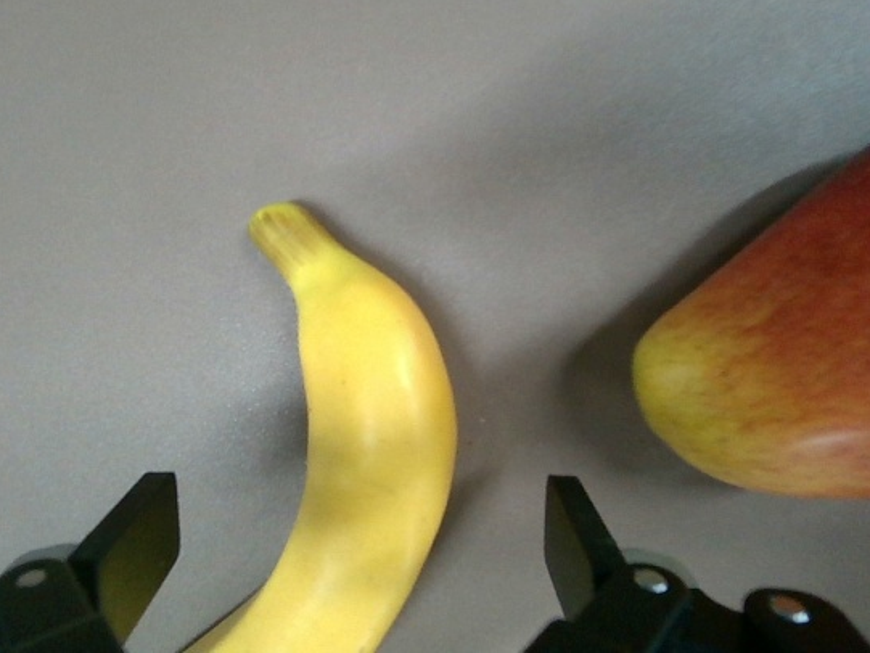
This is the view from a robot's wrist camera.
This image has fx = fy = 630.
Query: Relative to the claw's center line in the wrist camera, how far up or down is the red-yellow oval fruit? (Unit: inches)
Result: up by 1.8 in
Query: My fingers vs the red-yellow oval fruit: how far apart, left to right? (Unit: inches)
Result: right by 3.3 in
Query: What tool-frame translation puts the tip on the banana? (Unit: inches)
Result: right by 0.2 in, up by 1.4 in, back by 0.2 in
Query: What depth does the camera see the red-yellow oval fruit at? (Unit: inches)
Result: roughly 4.8 in
